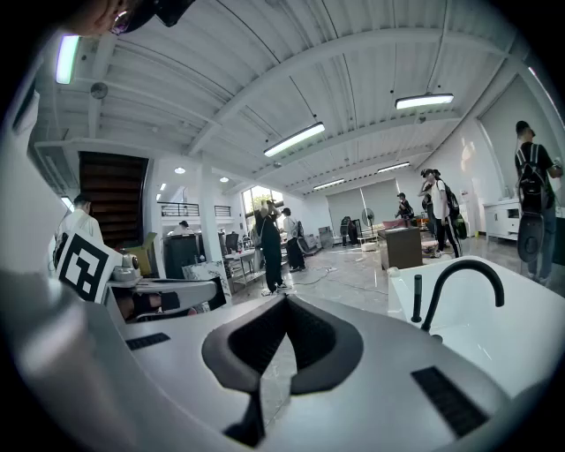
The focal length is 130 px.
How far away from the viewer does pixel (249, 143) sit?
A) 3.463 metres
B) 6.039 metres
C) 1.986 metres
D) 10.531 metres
A) 3.463 metres
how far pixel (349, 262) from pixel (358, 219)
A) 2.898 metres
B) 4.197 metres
A) 2.898 metres
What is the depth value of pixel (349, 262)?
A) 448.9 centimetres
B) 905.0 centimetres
A) 448.9 centimetres
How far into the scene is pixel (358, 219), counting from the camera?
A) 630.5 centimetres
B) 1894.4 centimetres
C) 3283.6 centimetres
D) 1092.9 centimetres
A) 630.5 centimetres
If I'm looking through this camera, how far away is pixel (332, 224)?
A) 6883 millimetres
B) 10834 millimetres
A) 6883 millimetres
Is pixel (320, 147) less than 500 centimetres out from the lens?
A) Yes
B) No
A) Yes
